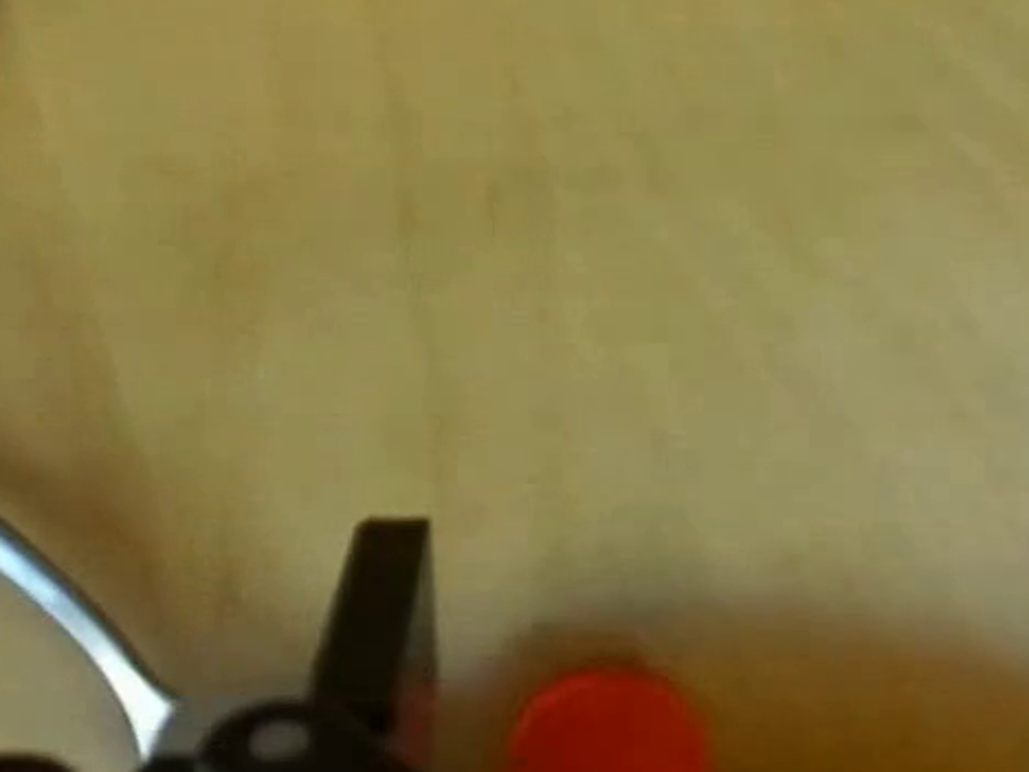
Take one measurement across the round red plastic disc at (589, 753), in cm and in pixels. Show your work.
Physical span ≈ 3.2 cm
Edges: (506, 753), (709, 753)
Span in pixels = 709 − 506 = 203 px
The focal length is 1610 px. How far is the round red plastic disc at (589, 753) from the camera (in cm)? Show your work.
Distance from the camera = focal length × physical span ÷ span in pixels = 1610 × 3.2 ÷ 203 = 25.4 cm
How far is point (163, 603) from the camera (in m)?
0.256
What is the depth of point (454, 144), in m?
0.231
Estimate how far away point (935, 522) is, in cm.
24.2
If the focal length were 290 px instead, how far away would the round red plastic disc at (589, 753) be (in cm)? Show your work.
Distance from the camera = focal length × physical span ÷ span in pixels = 290 × 3.2 ÷ 203 = 4.6 cm
